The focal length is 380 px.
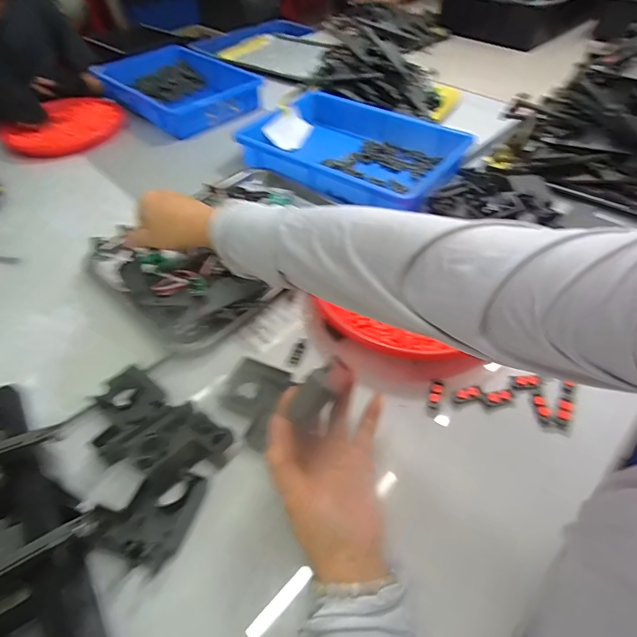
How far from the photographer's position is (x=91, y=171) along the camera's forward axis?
28.19 inches

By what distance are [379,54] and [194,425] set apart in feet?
2.585

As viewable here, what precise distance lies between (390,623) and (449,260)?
235mm

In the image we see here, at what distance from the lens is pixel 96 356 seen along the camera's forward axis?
17.90 inches

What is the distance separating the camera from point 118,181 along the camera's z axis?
27.54 inches

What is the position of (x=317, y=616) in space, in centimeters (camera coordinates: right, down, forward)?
(0.0, 18.5, 23.7)

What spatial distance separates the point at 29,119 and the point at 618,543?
1.090m

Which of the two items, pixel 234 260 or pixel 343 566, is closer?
pixel 343 566

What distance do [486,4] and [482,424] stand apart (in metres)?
1.333

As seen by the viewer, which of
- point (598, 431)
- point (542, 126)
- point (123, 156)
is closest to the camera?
point (598, 431)

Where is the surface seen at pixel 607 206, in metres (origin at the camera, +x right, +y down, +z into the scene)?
(0.451, -0.175, 0.594)

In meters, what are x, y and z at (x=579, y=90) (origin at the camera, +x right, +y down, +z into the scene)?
(0.405, -0.355, 0.592)

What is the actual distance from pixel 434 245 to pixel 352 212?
0.231 feet

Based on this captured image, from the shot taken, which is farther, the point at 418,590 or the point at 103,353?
the point at 103,353

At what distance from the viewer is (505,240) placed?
245 millimetres

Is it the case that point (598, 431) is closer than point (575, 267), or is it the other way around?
point (575, 267)

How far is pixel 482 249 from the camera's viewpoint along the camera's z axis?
9.75 inches

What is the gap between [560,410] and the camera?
0.386 meters

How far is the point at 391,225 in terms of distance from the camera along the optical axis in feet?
0.938

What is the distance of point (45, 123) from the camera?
32.85 inches

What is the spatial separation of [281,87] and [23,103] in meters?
0.563

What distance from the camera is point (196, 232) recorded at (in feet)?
1.308

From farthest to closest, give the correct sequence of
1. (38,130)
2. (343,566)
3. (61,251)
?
(38,130), (61,251), (343,566)
